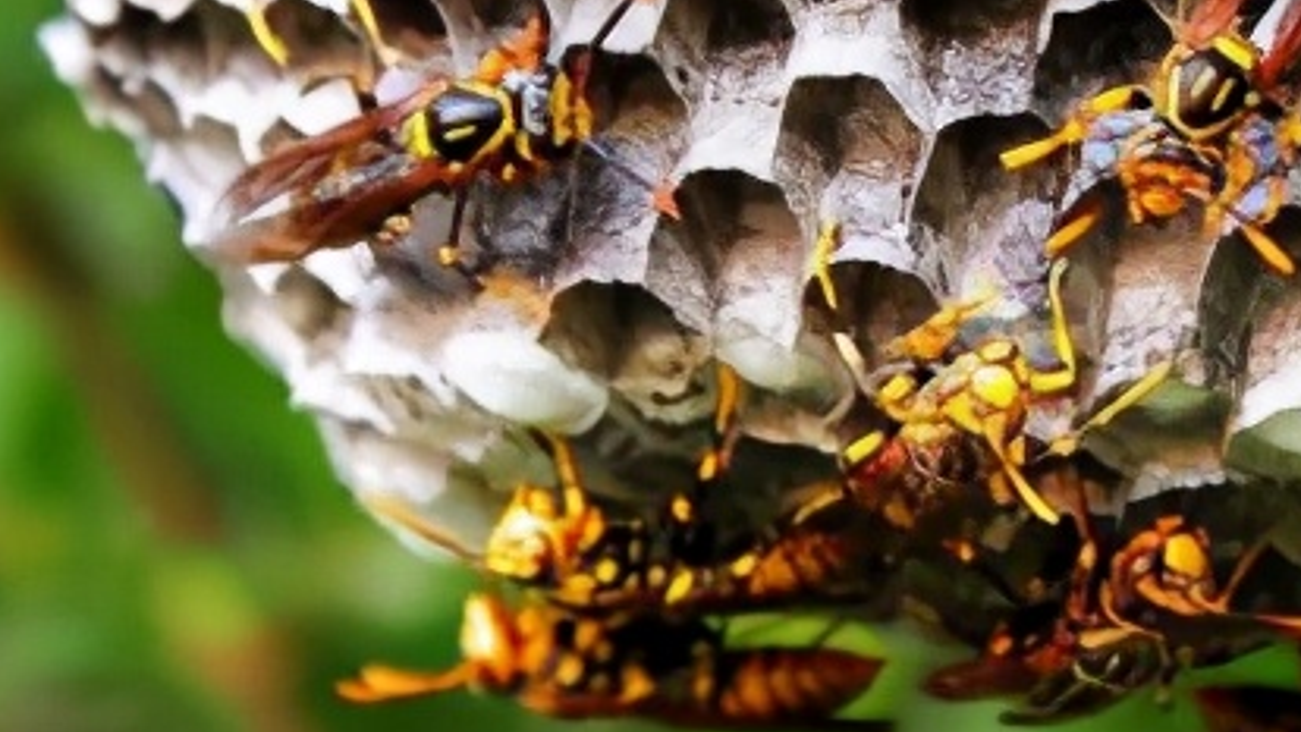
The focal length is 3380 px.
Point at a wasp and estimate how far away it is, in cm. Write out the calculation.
Location: (639, 670)
Edge pixels: (344, 683), (865, 689)
Span in the image = √((865 − 344)² + (689 − 683)²) = 521 px
Actual span ≈ 2.1 cm
Distance from the camera = focal length × actual span / span in the image = 3380 × 2.1 / 521 = 13.6 cm
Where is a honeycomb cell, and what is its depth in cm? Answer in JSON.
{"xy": [975, 36], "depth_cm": 12.0}
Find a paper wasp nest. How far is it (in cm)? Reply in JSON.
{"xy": [900, 120], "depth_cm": 12.0}
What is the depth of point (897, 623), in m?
0.136
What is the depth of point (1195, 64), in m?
0.114
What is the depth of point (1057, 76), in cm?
12.0
